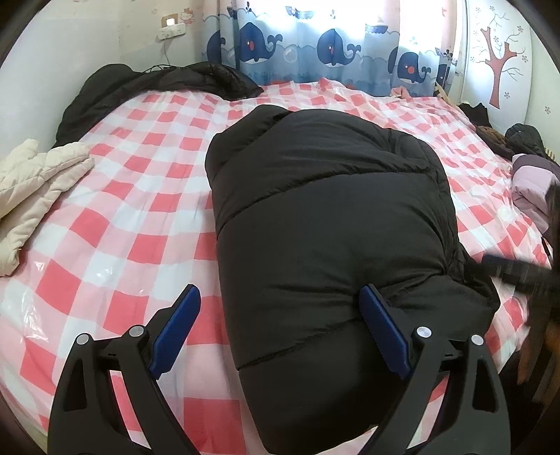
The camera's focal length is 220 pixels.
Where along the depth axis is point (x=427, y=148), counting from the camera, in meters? ~0.202 meters
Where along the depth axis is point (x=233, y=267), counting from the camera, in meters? ~0.142 meters
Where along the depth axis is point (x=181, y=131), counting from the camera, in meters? ~0.537 meters
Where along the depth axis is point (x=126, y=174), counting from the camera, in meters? ~0.371 meters
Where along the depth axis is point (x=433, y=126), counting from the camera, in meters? ~0.714 meters
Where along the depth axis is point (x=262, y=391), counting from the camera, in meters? ~0.092 meters
